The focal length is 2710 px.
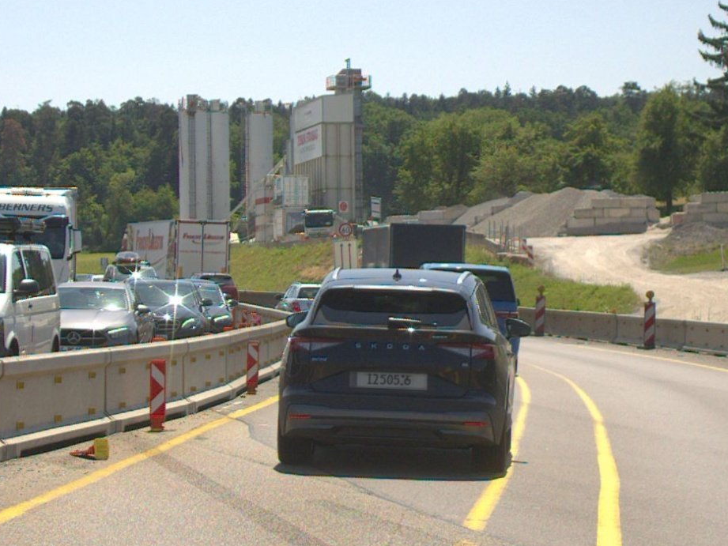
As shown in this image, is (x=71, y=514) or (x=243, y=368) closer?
(x=71, y=514)

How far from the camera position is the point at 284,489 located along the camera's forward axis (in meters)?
19.2

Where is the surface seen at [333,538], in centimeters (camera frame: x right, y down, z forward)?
(-18, 151, 1555)

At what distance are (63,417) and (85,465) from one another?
2222 millimetres

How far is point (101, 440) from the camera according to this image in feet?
78.9

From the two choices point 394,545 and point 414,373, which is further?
point 414,373

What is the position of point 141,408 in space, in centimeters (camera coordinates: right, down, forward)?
(-214, 130, 2607)

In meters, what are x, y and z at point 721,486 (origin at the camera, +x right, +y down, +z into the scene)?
(2.73, 1.63, 20.92)

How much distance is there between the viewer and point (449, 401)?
66.5 ft

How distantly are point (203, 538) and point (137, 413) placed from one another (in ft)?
33.6

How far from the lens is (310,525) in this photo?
16337 millimetres

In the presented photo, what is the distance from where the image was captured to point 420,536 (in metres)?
15.9

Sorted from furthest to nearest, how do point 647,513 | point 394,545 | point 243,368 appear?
point 243,368
point 647,513
point 394,545

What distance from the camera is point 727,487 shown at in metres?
21.1

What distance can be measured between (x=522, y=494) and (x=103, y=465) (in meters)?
3.49

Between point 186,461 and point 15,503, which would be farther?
point 186,461

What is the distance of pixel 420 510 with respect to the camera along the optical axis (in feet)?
57.4

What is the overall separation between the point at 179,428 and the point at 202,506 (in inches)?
341

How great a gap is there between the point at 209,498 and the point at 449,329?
287 centimetres

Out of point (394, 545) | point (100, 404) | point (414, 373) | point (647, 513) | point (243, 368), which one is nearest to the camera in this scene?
point (394, 545)

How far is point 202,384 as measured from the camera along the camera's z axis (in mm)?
29317

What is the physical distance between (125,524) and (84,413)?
7106 mm

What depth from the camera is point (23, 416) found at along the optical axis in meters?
21.7
